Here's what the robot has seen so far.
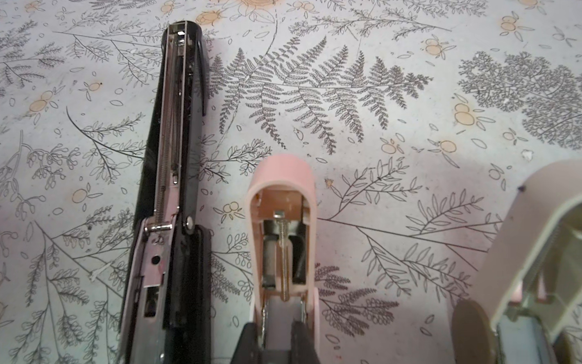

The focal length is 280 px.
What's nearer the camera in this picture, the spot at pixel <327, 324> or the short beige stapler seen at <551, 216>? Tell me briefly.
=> I'd say the short beige stapler seen at <551, 216>.
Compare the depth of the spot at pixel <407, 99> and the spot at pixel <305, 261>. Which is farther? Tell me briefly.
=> Probably the spot at pixel <407, 99>.
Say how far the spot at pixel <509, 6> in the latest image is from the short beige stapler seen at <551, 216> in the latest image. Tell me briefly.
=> Estimated: 8.7 in.
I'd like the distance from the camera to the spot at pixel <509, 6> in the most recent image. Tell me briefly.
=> I'd say 8.8 in.
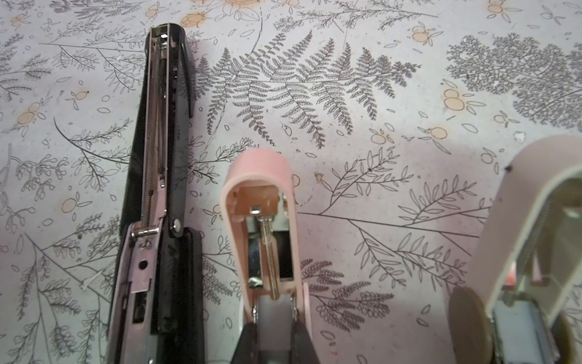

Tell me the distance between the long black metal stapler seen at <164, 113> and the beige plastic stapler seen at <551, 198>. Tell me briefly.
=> Straight line: 6.4 in.
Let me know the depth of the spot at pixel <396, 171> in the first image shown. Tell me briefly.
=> 6.3 in or so.
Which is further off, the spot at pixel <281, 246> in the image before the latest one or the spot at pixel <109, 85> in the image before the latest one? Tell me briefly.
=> the spot at pixel <109, 85> in the image before the latest one
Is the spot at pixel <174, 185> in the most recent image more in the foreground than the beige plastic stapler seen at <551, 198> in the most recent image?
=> nope
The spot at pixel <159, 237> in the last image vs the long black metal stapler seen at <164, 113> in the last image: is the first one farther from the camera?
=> nope
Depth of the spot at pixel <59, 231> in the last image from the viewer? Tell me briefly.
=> It's 5.9 in away.
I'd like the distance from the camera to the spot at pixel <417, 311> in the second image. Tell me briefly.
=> The depth is 4.9 in.
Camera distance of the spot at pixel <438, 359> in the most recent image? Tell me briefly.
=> 4.5 in or so.
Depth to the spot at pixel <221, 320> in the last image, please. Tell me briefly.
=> Close to 5.0 in.
